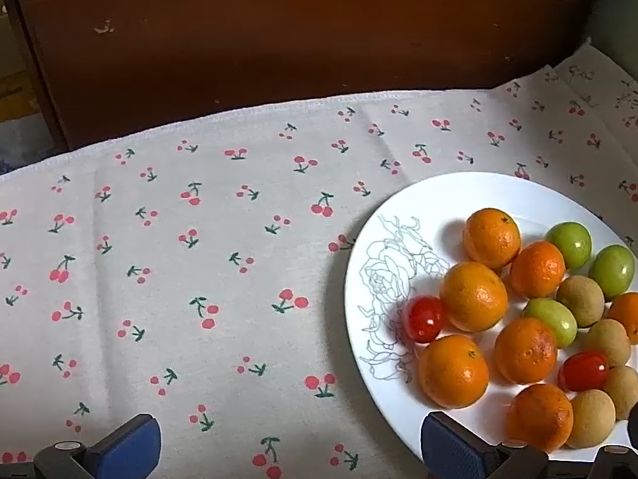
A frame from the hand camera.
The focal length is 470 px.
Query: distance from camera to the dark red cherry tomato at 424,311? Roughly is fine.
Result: Approximately 8 inches.
